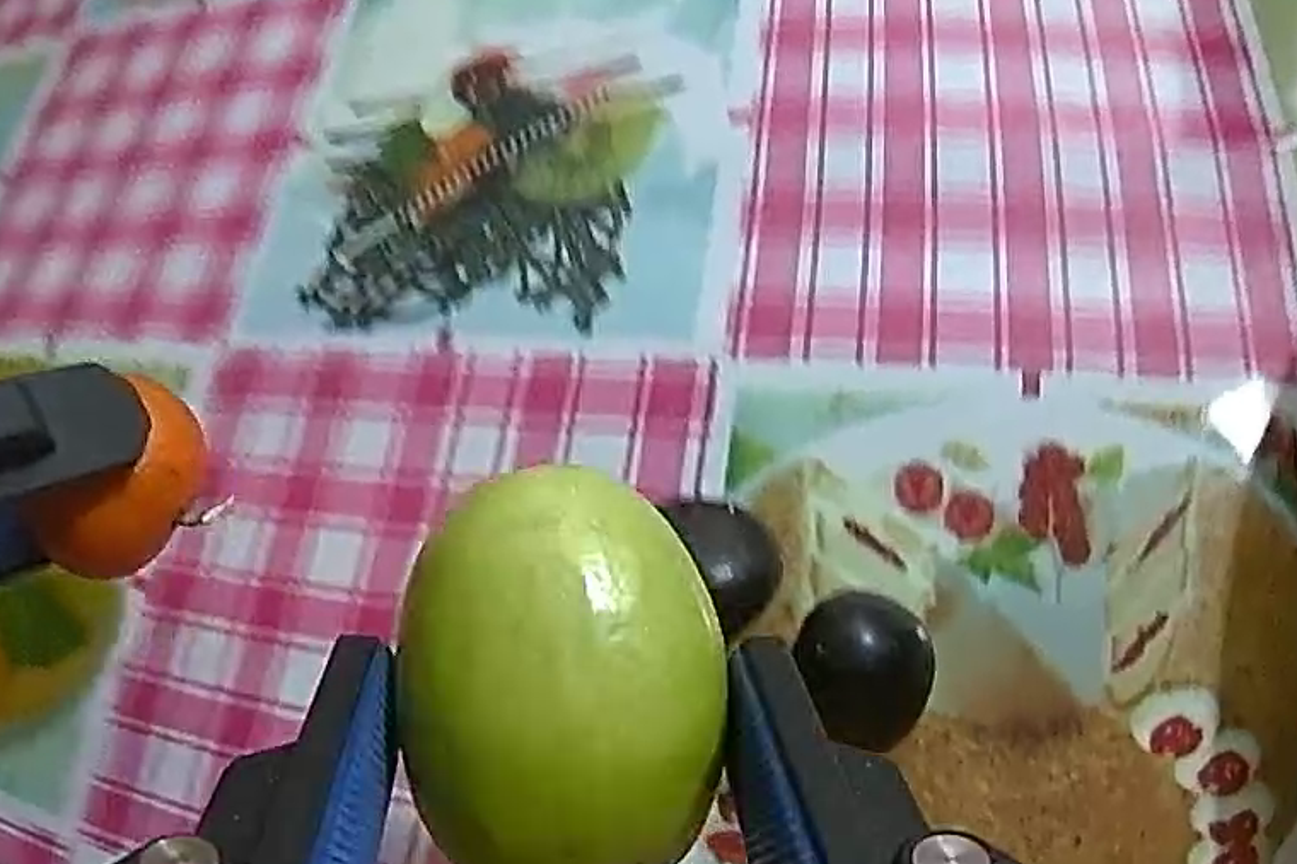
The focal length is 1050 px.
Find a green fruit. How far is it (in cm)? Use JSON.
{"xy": [565, 685], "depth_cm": 10.2}
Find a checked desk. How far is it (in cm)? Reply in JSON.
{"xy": [1000, 113], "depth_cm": 20.6}
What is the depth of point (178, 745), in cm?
20.1
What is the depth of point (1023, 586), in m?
0.17
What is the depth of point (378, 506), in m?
0.21
